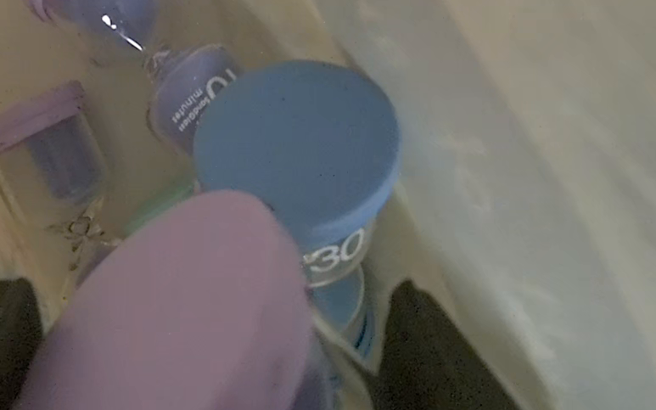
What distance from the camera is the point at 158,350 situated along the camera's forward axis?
7.7 cm

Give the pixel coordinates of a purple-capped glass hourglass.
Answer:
(154,377)

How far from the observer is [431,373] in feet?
0.277

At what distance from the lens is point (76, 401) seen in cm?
7.5

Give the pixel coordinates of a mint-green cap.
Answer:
(163, 207)

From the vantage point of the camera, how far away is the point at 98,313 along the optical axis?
8.4 centimetres

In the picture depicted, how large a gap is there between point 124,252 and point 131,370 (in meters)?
0.022

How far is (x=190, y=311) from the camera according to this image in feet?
0.261

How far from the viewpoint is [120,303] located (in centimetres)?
8.5

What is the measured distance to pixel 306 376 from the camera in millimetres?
80

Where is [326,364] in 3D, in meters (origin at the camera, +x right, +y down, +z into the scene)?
(-0.001, 0.021, 0.085)

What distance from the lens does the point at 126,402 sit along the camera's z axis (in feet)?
0.240

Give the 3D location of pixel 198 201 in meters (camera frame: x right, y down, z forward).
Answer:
(-0.022, -0.001, 0.094)
